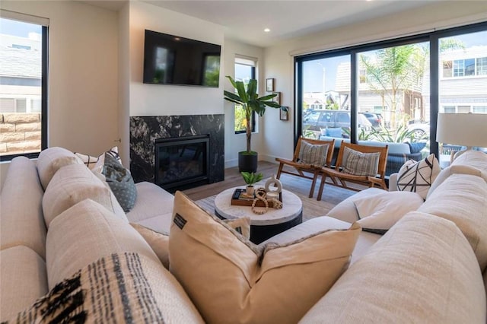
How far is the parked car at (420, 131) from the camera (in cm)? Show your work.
Edge pixels: (407, 127), (429, 127)
Actual span ≈ 32.5 cm
Apparent span = 429 - 407 = 22 px
Focal length ≈ 270 px
Depth = focal length · actual span / apparent span = 270 · 32.5 / 22 = 398.9 cm
